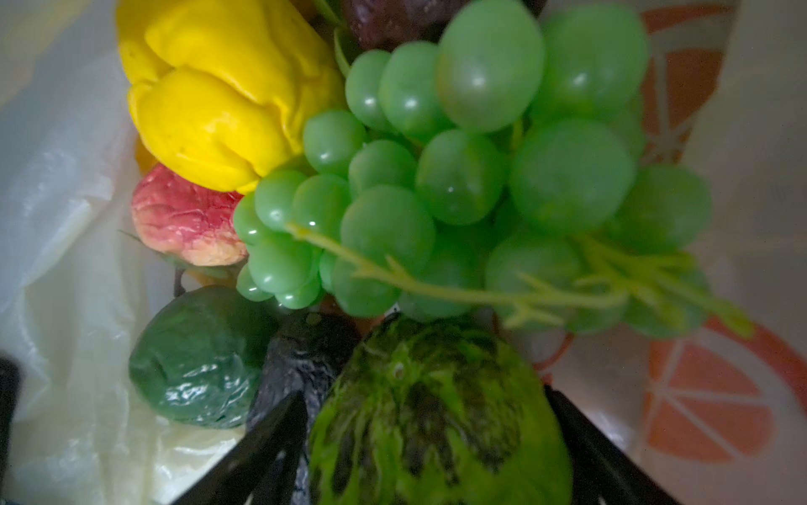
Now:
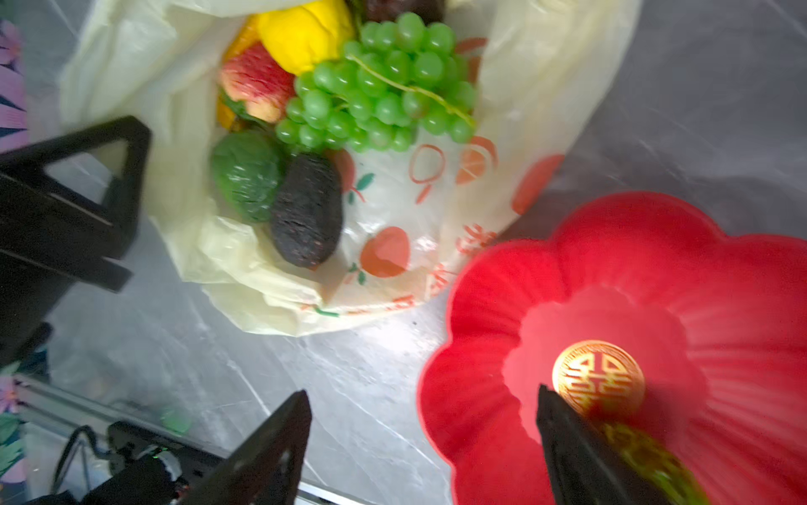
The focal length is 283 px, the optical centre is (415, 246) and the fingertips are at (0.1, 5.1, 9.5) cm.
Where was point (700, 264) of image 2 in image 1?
out of view
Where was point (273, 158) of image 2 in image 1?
[235, 345]
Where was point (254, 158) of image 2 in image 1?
[197, 361]
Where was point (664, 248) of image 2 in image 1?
out of view
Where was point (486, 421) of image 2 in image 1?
out of view
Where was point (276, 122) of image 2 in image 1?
[239, 264]
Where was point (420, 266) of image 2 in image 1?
out of view
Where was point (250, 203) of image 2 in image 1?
[214, 422]
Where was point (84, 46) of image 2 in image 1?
out of view
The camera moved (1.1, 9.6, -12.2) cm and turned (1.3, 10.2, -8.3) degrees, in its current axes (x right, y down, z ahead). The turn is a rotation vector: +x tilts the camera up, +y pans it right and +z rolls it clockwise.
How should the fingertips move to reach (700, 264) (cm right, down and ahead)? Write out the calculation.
In image 1: out of view, so can't triangulate
Estimated depth ≈ 17.2 cm
Right of the camera = (x − centre x) × depth ÷ focal length = (700 − 415) × 17.2 ÷ 283 = 17.3 cm
Down from the camera = (y − centre y) × depth ÷ focal length = (264 − 246) × 17.2 ÷ 283 = 1.1 cm
Offset = (right, down, depth) − fingertips = (17.3, 1.1, 17.2) − (0.1, 5.1, 9.5) = (17.2, -4.0, 7.7) cm
Would closing now pinch that exact spot? no
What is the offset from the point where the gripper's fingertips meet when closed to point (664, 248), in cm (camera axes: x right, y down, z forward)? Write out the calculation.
In image 1: out of view, so can't triangulate
Estimated depth ≈ 17.2 cm
Right of the camera = (x − centre x) × depth ÷ focal length = (664 − 415) × 17.2 ÷ 283 = 15.1 cm
Down from the camera = (y − centre y) × depth ÷ focal length = (248 − 246) × 17.2 ÷ 283 = 0.1 cm
Offset = (right, down, depth) − fingertips = (15.1, 0.1, 17.2) − (0.1, 5.1, 9.5) = (15.0, -5.0, 7.7) cm
Would closing now pinch that exact spot? no
